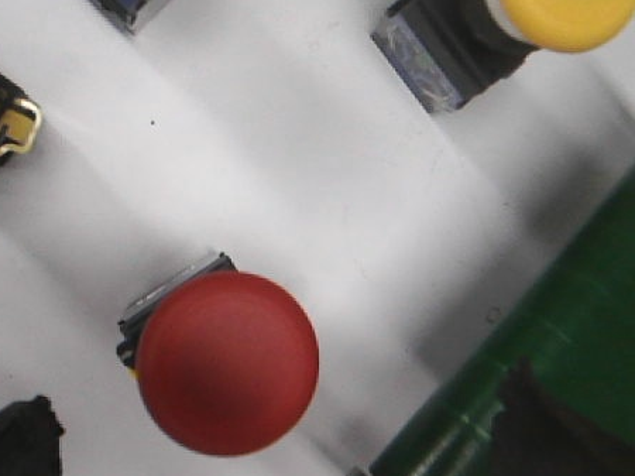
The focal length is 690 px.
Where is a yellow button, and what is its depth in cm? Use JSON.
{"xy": [560, 12], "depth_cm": 15.6}
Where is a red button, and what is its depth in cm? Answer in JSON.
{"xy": [227, 346], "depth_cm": 14.1}
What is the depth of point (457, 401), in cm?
16.7
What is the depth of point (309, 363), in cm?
14.6
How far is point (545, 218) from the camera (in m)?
0.24
